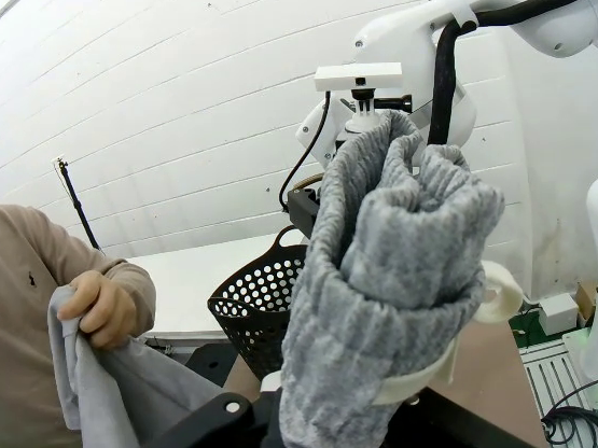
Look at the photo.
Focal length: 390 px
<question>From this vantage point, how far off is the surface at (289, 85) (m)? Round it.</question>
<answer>1.62</answer>
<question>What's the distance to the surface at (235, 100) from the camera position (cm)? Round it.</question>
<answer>168</answer>
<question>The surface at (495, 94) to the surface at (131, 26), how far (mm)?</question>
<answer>1683</answer>
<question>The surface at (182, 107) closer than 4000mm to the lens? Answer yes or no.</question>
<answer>Yes.</answer>
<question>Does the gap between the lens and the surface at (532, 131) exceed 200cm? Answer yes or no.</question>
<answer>No.</answer>
